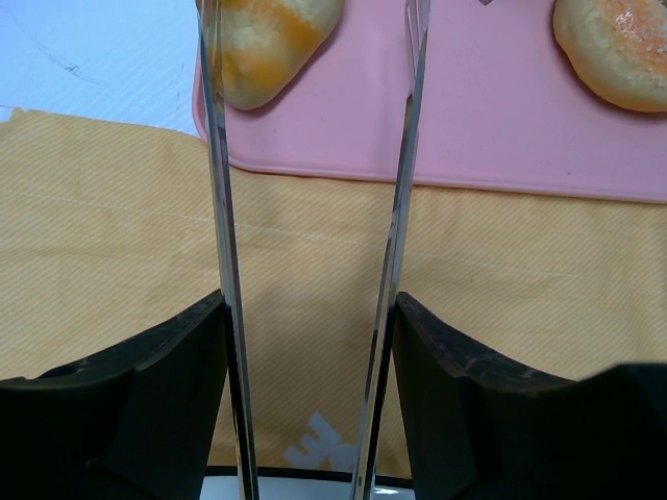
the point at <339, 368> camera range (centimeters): 19.5
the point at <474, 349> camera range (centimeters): 9.1
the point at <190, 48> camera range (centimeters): 21.2
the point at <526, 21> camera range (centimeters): 22.7
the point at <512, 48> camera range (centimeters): 22.4
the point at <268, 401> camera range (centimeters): 19.1
